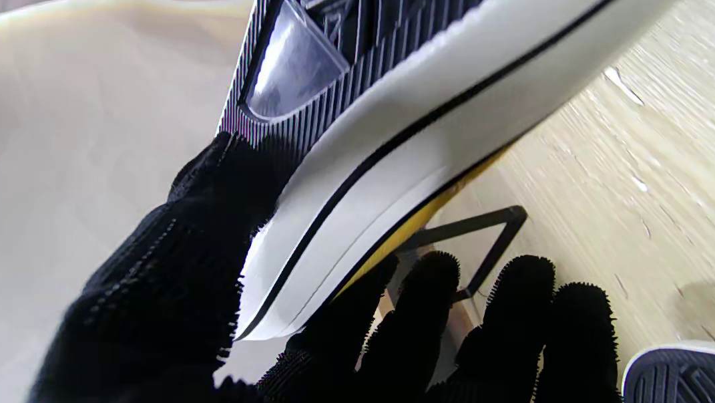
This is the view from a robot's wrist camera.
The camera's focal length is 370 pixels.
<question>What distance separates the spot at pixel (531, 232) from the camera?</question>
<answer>Around 13.1 inches.</answer>
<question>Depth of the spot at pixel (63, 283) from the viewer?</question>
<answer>Around 17.8 inches.</answer>
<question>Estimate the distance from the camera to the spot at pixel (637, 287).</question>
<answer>Around 9.5 inches.</answer>
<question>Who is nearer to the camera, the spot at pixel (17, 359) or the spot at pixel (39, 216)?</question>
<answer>The spot at pixel (17, 359).</answer>
